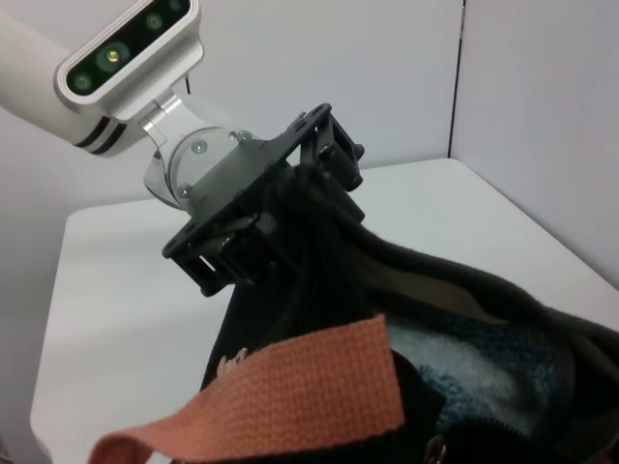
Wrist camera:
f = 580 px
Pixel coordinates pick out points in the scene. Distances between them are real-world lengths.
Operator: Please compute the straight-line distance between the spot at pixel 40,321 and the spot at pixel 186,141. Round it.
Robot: ~28 inches
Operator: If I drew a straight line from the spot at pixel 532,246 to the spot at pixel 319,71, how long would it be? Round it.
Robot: ~15 inches
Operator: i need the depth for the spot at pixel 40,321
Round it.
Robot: ~35 inches
